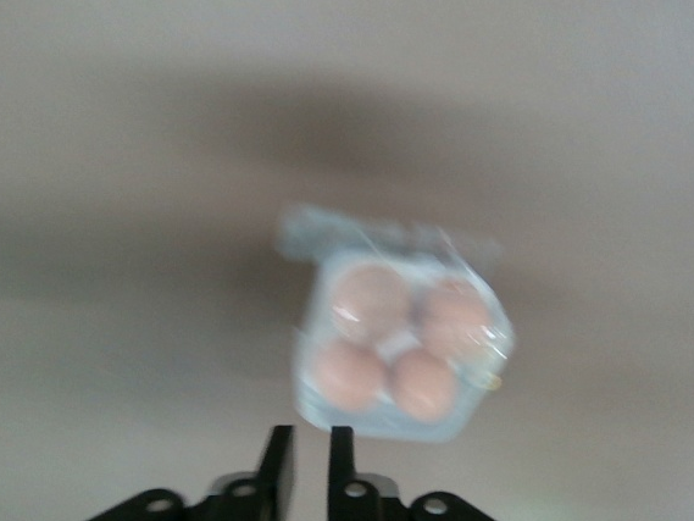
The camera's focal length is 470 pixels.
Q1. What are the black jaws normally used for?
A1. Gripping and holding objects

Q2. Compute the depth of the point at (479, 86) in camera coordinates. Use a full sentence.
A2. As far as I can tell, the point at (479, 86) is 249 millimetres from the camera.

Q3. Compute the depth of the point at (565, 352) in camera coordinates. Use a full sentence.
A3. The distance from the camera to the point at (565, 352) comes out to 353 millimetres.

Q4. Not the pixel distance, the real one: how far is the box seen at (401, 342) from the point at (479, 86)? Use a full sentence.
A4. distance from the box seen at (401, 342) to the point at (479, 86) is roughly 149 millimetres

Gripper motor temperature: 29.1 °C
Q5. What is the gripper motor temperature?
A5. The gripper motor temperature is 29.1 °C.

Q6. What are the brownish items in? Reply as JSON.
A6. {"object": "brownish items", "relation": "in", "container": "pale plastic package"}

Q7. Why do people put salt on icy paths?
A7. To melt the ice

Q8. Compared with the point at (60, 195), is the point at (207, 365) farther from the camera? True or false?
A8. True.

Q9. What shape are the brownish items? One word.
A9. Round

